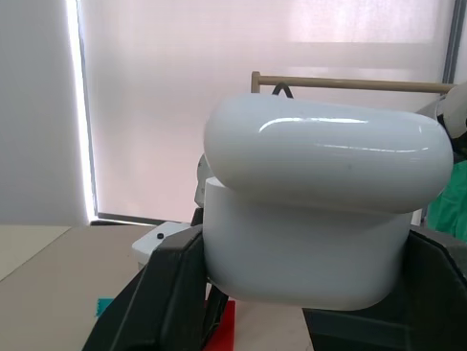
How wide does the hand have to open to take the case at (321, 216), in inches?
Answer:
1.9
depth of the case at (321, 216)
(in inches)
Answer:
3.4
